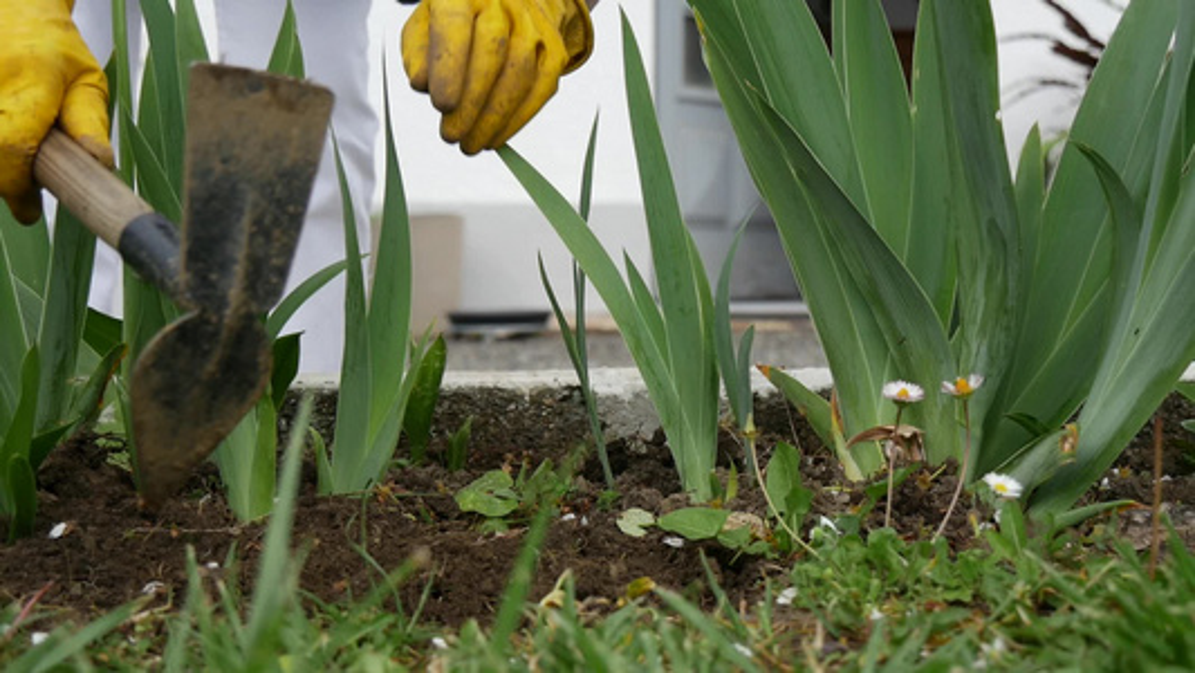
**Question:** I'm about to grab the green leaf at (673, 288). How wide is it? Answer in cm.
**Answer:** About 3.0 cm across.

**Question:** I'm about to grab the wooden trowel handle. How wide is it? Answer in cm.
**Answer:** About 3.2 cm across.

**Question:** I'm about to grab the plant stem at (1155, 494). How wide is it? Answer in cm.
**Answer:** About 0.3 cm across.

